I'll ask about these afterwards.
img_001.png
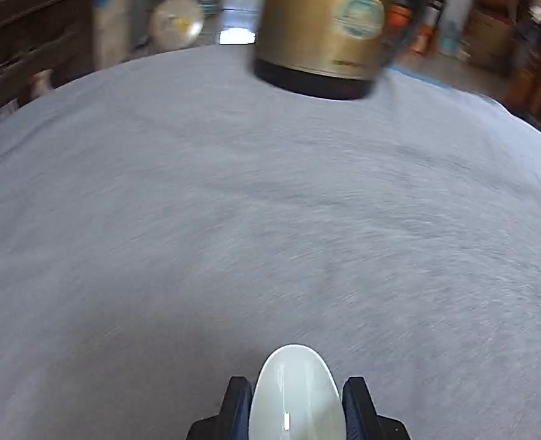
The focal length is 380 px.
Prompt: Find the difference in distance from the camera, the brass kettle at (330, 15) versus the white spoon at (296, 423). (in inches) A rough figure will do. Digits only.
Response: 9

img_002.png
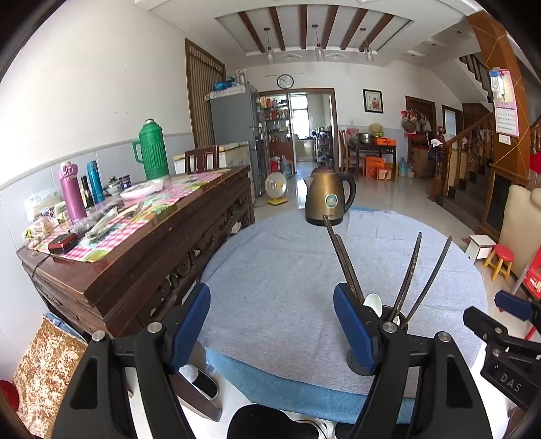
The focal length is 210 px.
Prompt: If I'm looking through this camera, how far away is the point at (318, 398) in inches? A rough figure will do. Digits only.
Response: 9

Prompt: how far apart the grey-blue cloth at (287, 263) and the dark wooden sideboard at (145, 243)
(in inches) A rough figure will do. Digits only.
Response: 15

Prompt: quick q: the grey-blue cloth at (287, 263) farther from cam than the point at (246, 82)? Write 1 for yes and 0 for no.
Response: 0

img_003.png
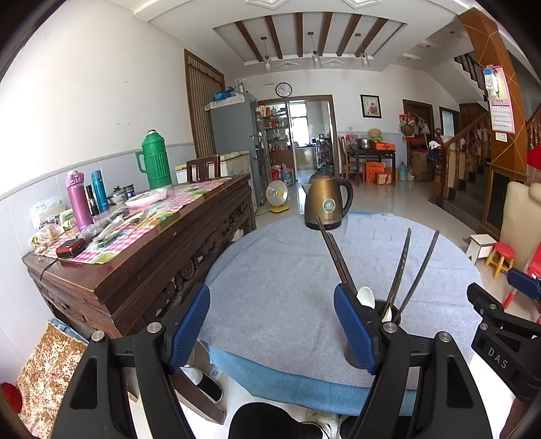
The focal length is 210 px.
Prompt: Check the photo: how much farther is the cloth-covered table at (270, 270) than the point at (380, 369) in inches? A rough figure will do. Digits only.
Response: 21

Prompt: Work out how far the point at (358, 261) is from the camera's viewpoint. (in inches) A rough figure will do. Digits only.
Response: 22

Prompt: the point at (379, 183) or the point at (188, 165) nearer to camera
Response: point at (188, 165)

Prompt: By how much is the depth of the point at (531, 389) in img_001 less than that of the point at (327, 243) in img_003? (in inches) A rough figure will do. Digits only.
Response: 5

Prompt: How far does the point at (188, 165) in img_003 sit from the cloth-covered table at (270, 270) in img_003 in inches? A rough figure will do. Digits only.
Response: 55

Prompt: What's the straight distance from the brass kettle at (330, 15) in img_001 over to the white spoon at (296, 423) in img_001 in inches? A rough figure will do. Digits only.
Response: 14

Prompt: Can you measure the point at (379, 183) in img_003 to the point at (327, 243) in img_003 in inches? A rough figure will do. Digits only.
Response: 165

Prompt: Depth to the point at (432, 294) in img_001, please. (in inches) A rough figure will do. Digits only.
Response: 8

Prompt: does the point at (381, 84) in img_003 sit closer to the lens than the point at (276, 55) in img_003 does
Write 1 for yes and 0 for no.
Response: 0

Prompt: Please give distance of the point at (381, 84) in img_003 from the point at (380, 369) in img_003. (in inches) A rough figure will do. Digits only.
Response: 215

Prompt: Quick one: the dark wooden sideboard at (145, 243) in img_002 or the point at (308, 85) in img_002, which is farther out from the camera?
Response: point at (308, 85) in img_002

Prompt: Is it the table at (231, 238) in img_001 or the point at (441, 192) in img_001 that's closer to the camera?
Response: table at (231, 238) in img_001

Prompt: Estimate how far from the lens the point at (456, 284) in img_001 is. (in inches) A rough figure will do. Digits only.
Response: 8

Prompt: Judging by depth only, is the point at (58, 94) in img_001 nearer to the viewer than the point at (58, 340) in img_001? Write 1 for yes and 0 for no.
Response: 0

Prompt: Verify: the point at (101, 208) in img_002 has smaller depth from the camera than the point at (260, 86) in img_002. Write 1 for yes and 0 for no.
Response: 1

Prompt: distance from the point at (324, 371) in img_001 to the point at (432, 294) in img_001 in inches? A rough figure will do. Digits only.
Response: 4

